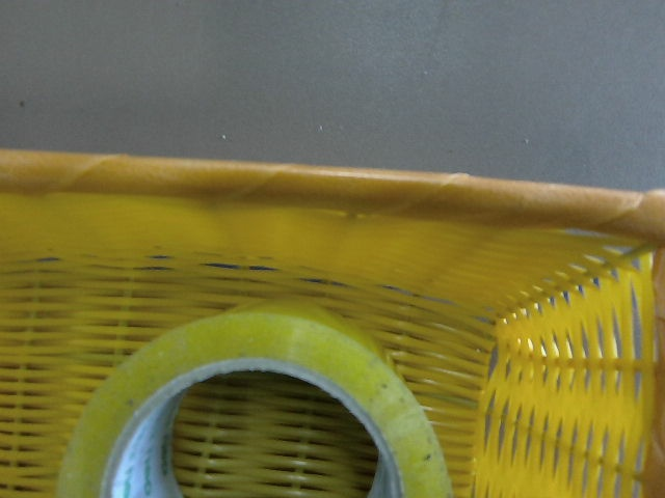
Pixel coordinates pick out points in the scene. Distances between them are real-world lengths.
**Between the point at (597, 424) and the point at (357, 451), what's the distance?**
Just about 8.2 centimetres.

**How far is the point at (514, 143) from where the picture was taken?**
The point at (514, 143) sits about 18.8 centimetres away.

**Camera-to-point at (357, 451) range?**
17.8 centimetres, roughly.

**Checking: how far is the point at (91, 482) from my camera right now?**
It's about 12.9 centimetres away.

